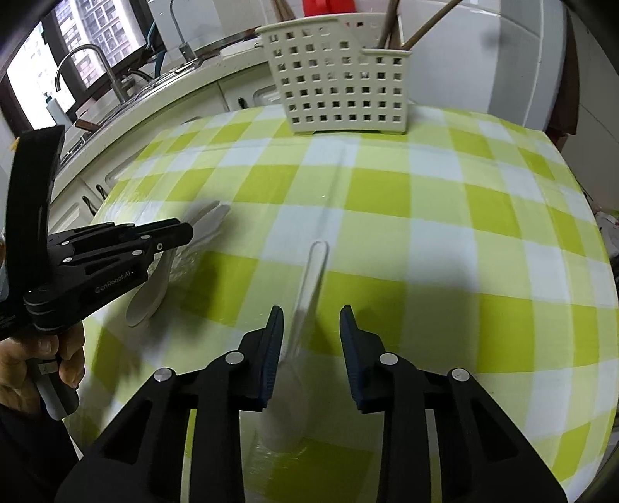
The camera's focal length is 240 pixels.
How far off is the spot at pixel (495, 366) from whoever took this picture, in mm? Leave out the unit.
111

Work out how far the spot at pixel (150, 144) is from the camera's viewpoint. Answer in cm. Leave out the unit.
39.9

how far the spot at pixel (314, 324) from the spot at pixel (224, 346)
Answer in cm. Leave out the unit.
6.6

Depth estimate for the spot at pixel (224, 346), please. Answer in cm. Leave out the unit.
15.3

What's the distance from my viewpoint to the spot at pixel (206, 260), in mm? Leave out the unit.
195

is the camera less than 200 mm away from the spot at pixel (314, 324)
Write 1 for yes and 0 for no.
1

